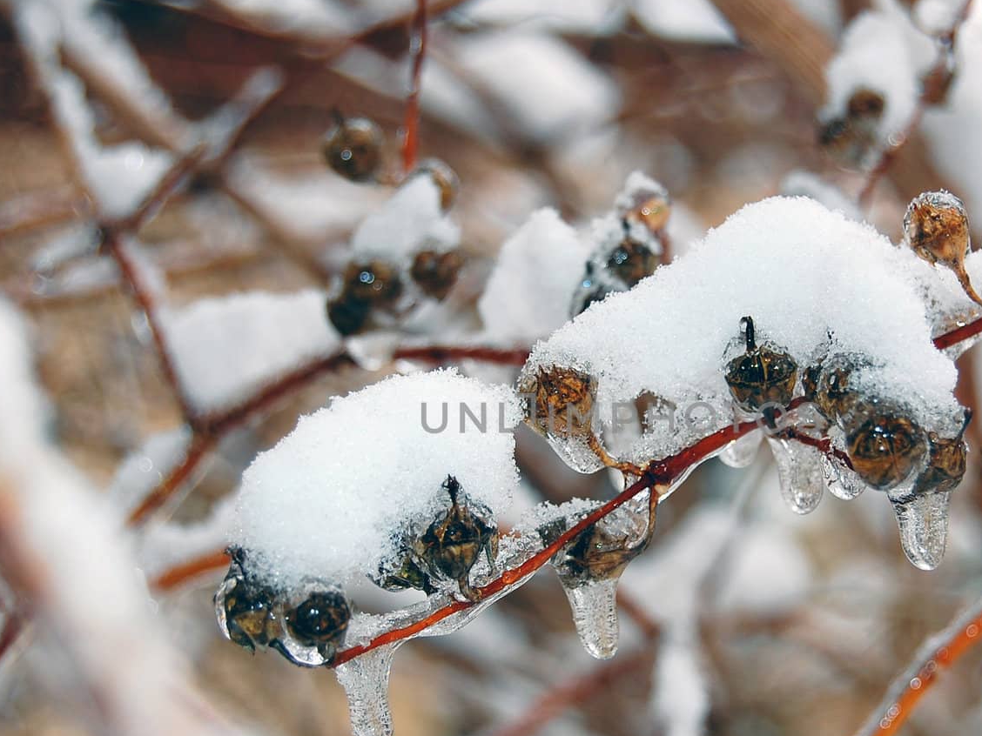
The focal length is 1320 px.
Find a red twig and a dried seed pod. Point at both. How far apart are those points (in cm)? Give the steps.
Red twig: pixel (550, 551), depth ~ 14.0 cm
Dried seed pod: pixel (455, 539), depth ~ 13.6 cm
Offset in the image plane ~ 1.0 cm
Depth offset = 14.0 - 13.6 = 0.4 cm
Total distance = sqrt(offset in the image plane**2 + depth offset**2) = sqrt(1.0**2 + 0.4**2) = 1.1 cm
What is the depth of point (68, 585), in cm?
9.3
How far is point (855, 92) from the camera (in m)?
0.204
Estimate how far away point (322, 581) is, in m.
0.140
